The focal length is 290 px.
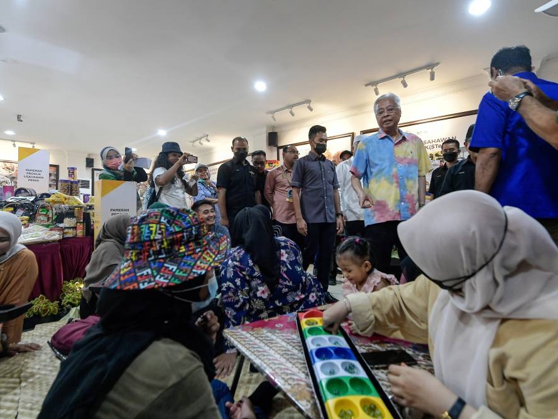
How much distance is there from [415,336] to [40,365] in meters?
2.38

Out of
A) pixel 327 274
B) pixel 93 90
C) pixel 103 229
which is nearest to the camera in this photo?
pixel 103 229

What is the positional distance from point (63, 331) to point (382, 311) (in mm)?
1362

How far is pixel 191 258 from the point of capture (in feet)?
2.70

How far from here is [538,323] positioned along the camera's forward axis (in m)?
0.55

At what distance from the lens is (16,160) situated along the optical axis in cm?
963

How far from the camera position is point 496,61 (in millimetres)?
1403

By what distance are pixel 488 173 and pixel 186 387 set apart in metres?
1.46

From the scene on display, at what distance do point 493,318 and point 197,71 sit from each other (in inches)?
183

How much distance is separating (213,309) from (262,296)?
292 millimetres

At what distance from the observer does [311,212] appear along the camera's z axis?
2795 millimetres

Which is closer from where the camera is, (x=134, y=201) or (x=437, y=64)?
(x=134, y=201)

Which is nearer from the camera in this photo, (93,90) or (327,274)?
(327,274)

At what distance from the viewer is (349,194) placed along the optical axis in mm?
3673

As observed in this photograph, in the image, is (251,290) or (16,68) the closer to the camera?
(251,290)

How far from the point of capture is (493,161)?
1.29m

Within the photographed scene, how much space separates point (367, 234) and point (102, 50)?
3.98 meters

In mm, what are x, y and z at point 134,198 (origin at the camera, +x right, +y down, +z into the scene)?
(-1576, -119, 3247)

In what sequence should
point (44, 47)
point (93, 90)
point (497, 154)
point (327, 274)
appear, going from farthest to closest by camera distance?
point (93, 90) → point (44, 47) → point (327, 274) → point (497, 154)

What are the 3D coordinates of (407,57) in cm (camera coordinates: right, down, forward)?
(173, -204, 385)

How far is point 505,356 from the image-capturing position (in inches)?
22.6

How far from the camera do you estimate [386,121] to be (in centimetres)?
201

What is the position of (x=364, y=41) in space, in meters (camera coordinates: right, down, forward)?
(1.04, -2.03, 3.48)
